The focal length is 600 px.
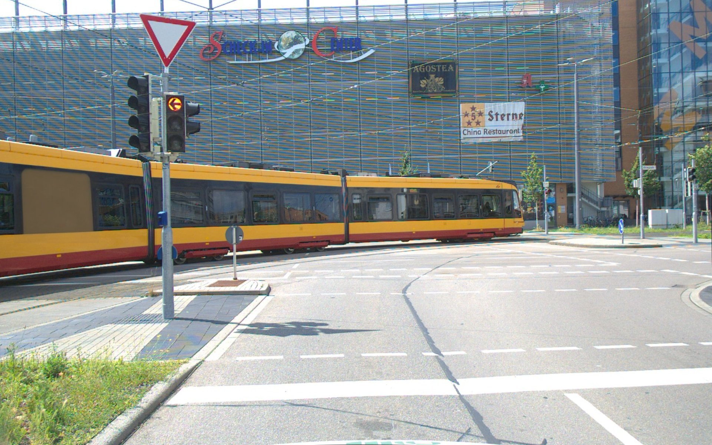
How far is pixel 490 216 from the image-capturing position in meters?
33.2

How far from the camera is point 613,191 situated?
70.1 metres

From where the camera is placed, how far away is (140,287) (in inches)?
529

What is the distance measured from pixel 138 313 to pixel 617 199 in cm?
6940

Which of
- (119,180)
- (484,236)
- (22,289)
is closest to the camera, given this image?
(22,289)

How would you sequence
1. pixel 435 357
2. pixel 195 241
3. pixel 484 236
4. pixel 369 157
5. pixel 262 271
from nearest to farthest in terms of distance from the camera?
pixel 435 357, pixel 262 271, pixel 195 241, pixel 484 236, pixel 369 157

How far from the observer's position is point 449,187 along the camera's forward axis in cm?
3170

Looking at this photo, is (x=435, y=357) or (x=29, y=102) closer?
(x=435, y=357)

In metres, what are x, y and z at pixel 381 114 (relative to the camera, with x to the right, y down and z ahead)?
(2.08, -10.76, 64.66)

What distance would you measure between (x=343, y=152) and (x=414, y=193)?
3512 centimetres

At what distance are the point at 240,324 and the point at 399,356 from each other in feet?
9.72

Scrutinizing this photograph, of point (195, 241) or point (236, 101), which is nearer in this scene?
point (195, 241)

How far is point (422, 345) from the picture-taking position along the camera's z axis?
7.15m

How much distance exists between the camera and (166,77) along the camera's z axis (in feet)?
29.4

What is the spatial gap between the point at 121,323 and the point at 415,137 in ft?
189

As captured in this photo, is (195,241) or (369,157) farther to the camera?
(369,157)

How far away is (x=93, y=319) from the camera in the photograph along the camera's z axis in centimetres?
893

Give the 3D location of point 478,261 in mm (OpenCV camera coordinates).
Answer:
(3608, 1271, 18503)

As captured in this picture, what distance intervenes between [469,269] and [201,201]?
10.2 meters

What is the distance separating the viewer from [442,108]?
6459cm

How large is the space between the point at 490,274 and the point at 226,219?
11.0m

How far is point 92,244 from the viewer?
16536 millimetres

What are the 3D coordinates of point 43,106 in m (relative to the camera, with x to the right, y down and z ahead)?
(-34.72, -11.71, 65.39)
